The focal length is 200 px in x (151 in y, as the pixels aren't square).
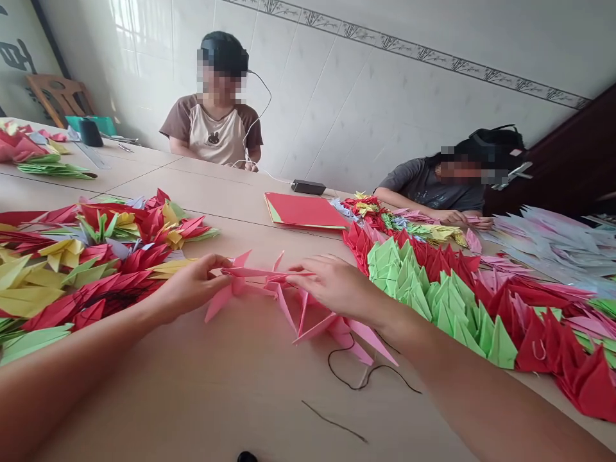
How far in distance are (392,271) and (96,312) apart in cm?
47.7

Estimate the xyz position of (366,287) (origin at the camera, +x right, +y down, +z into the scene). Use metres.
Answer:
(0.062, 0.082, 0.237)

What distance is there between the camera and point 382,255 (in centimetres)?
49.6

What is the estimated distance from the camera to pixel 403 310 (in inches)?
8.99

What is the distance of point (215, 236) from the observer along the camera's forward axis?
0.411 meters

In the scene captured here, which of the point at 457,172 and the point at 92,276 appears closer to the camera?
the point at 92,276

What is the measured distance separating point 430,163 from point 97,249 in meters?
1.398

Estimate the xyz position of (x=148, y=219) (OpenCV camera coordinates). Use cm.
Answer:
(-32.0, -3.2, 35.3)

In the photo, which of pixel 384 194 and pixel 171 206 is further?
pixel 384 194

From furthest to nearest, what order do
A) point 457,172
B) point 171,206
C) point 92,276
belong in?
point 457,172 → point 171,206 → point 92,276

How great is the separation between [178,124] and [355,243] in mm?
1037

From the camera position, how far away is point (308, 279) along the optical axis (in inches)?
10.27

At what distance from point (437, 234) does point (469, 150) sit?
562 millimetres

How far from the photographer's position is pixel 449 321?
1.305ft

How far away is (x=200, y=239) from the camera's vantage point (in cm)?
39.1

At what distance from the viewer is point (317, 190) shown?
0.856m

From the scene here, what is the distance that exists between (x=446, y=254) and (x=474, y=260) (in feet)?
0.495

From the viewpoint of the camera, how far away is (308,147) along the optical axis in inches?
70.58

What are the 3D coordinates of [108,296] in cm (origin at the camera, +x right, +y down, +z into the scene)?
(-24.7, 10.8, 20.8)

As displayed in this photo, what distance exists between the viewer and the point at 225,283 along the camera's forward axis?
0.258 meters

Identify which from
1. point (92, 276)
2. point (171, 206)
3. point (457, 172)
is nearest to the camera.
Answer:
point (92, 276)

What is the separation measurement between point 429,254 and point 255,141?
3.491ft
